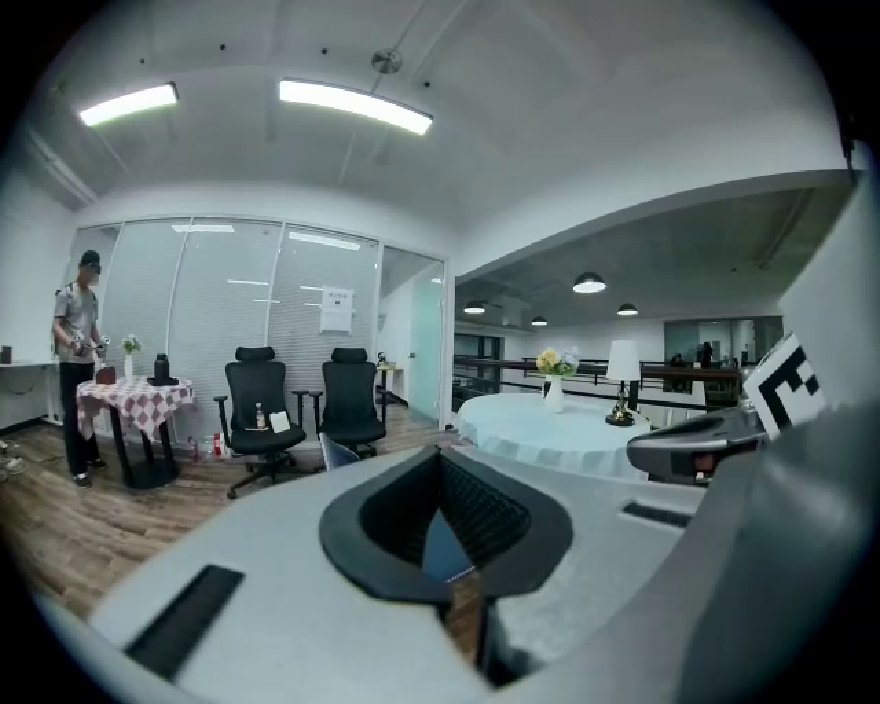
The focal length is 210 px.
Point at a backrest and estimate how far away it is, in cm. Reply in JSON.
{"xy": [349, 377], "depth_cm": 187.8}
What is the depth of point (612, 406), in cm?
102.0
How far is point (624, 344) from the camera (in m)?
0.745
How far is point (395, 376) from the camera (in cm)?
443.2
